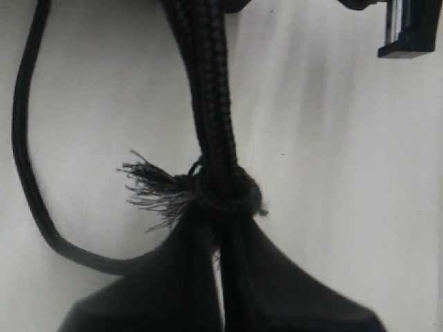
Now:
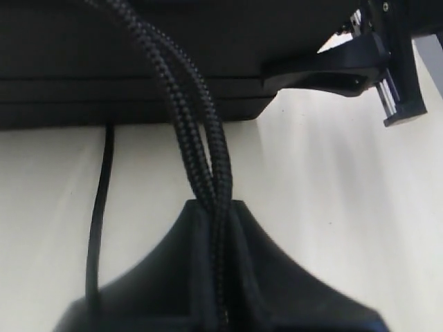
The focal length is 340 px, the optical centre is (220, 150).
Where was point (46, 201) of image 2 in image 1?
out of view
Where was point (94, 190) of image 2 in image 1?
[15, 69]
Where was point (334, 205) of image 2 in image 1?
[296, 136]
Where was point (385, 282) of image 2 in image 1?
[321, 223]
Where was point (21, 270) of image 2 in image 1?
out of view
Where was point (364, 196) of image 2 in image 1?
[329, 132]
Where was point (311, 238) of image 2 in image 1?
[260, 169]
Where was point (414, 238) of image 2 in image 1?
[364, 184]
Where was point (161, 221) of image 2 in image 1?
[96, 123]
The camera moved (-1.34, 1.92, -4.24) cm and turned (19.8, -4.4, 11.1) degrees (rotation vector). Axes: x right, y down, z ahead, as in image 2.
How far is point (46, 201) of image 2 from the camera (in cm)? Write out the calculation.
Match in image 1: out of view, so can't triangulate
Depth by eye ≈ 26.1 cm
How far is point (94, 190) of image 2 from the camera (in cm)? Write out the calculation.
Match in image 1: (15, 69)
Lens distortion: small
Without the rotation = (15, 69) rotated by (-19.8, 4.4, -11.1) degrees = (50, 225)
Disparity in x = 50 − 94 = -44 px
Pixels from centre = 50 − 220 = -170 px
Depth = (focal length × move right − pixels from centre × move ahead) ÷ disparity = (340 × (-1.34) − (-170) × (-4.24)) ÷ (-44) = (-455.6 − 720.8) ÷ (-44) = -1176.4 ÷ (-44) = 26.7 cm
